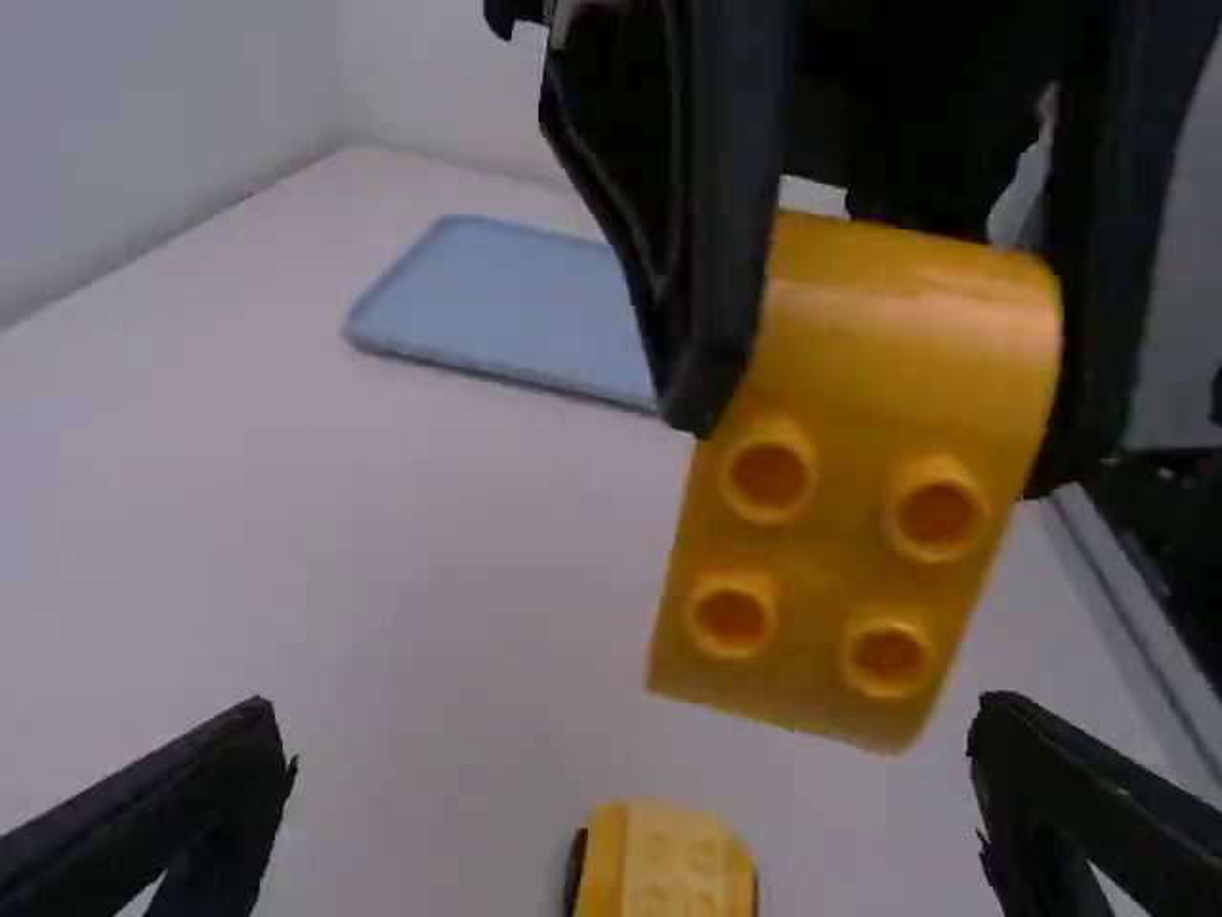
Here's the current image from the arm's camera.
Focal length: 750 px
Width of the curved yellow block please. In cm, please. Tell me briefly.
Around 2.9 centimetres across.
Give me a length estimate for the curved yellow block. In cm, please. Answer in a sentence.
I'd guess 5.3 centimetres.
